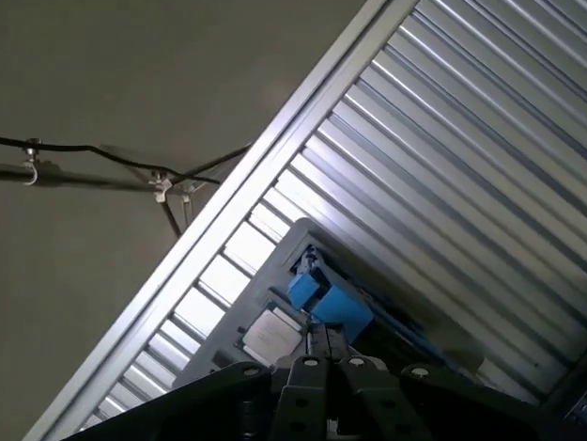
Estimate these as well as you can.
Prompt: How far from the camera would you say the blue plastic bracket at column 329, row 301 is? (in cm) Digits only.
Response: 18

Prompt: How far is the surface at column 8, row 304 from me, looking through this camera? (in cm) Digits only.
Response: 119

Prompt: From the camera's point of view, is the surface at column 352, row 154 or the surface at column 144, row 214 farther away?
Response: surface at column 144, row 214

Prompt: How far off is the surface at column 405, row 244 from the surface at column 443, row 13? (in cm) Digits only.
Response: 21

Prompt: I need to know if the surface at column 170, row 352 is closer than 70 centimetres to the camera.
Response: Yes.

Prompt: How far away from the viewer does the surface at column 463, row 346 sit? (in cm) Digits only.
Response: 34

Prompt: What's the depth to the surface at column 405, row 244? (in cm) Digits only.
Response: 34

